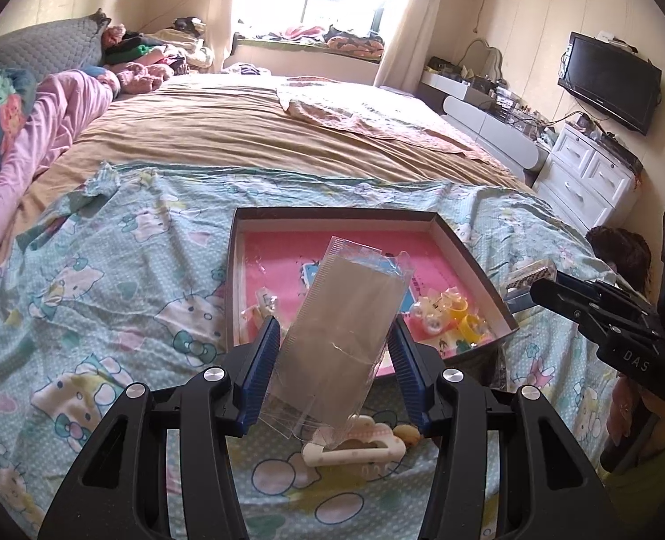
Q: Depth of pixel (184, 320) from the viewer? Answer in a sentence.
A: In camera coordinates, pixel (184, 320) has a depth of 235 millimeters.
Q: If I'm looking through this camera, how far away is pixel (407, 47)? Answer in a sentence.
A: Pixel (407, 47) is at a depth of 1968 millimeters.
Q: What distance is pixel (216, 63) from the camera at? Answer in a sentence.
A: Along the camera's viewing axis, pixel (216, 63) is 1628 millimeters out.
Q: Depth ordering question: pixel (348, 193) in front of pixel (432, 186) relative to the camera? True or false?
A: true
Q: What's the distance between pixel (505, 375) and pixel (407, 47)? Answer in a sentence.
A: distance from pixel (505, 375) to pixel (407, 47) is roughly 2934 millimeters
